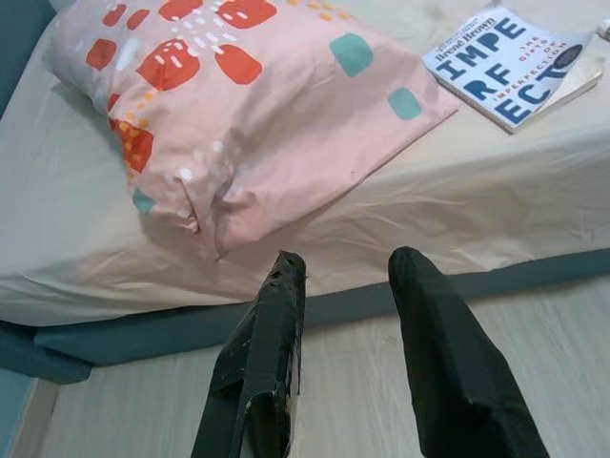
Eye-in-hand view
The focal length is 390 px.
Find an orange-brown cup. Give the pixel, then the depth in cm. not found
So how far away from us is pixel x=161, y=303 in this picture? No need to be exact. approximately 62 cm
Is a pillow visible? yes
